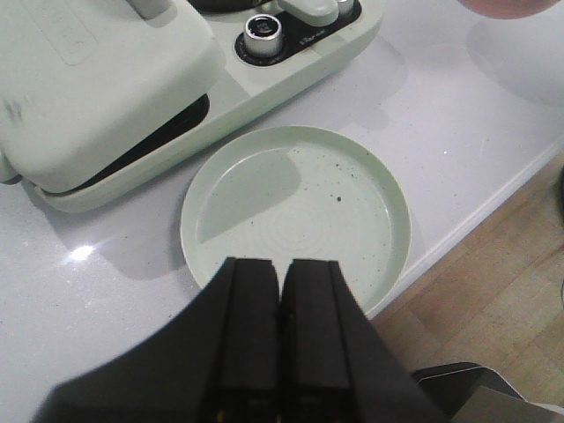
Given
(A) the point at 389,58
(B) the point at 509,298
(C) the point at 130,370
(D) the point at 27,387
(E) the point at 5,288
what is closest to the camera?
(C) the point at 130,370

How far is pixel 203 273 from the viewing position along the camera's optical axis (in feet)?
1.092

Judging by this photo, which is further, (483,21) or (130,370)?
(483,21)

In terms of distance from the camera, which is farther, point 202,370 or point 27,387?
point 27,387

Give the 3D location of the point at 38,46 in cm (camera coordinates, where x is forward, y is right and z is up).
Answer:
(31.1, -17.5, 10.4)

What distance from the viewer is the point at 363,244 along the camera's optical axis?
0.354 meters

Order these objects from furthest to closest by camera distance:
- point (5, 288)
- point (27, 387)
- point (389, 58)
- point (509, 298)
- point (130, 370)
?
point (509, 298), point (389, 58), point (5, 288), point (27, 387), point (130, 370)

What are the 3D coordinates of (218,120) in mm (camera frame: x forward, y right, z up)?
(353, -52, 59)

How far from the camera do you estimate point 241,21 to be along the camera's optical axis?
0.405 meters

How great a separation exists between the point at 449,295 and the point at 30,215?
3.321ft

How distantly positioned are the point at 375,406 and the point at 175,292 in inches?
11.60

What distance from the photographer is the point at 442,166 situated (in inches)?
15.66

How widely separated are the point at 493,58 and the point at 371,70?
13.4cm

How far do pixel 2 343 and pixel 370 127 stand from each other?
0.353 meters

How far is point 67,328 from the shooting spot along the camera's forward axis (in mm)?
324

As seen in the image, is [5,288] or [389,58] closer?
[5,288]

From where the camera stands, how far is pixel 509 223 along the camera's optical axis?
1212mm

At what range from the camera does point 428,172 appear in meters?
0.395

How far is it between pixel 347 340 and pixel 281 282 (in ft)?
0.859

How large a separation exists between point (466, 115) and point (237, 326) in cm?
40.6

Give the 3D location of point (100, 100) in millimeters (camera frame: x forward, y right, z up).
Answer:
(289, -121, 60)

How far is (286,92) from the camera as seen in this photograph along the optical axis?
389mm

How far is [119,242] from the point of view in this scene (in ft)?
1.176
